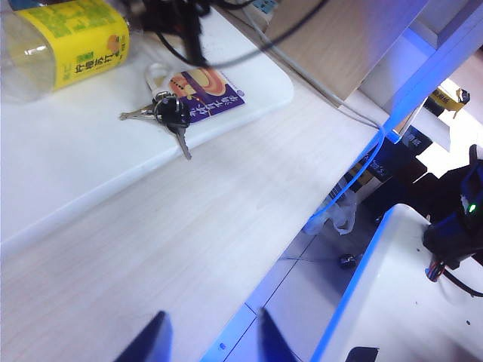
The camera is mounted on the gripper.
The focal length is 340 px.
1. Still short of the bottle after the jaws advance 300 mm straight ahead? (Y/N)
N.
2. how much left or right till im lined up with the bottle
Reply in plain English.
About 145 mm left.
